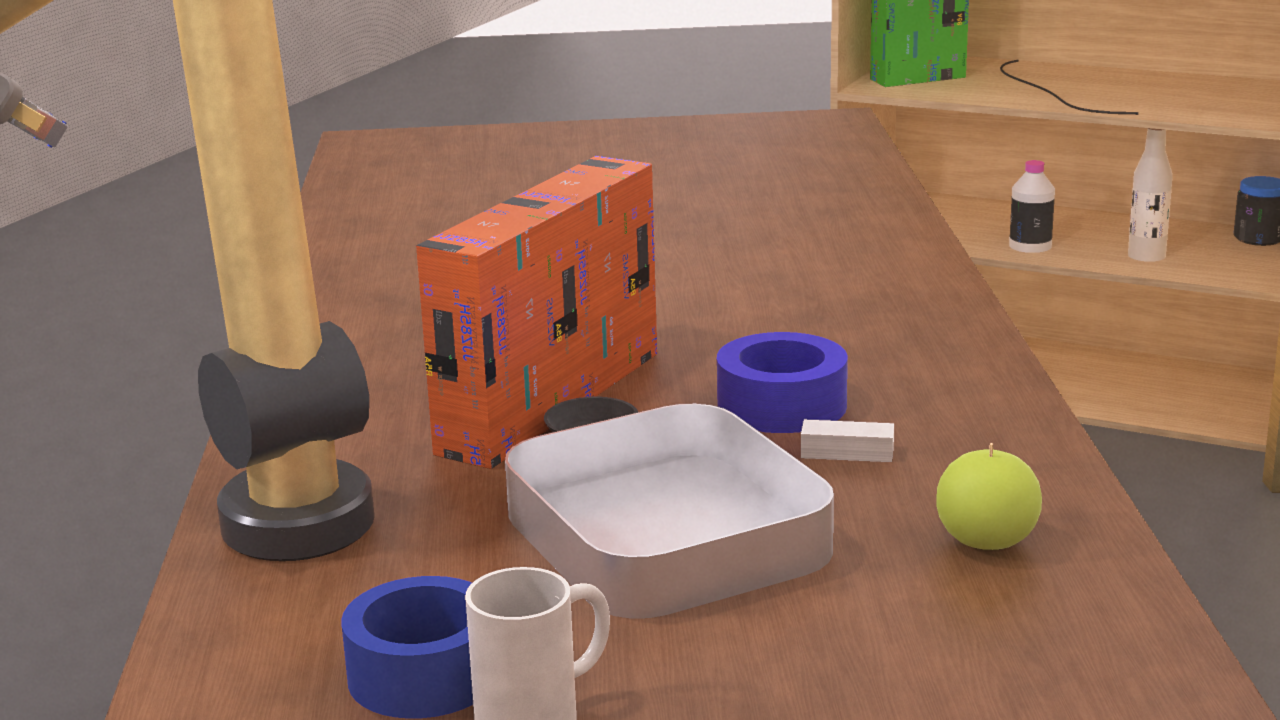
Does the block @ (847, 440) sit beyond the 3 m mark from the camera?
No.

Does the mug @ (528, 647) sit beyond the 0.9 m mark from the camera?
Yes.

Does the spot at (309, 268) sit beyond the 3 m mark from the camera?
No.

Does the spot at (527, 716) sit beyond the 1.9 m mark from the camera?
No.

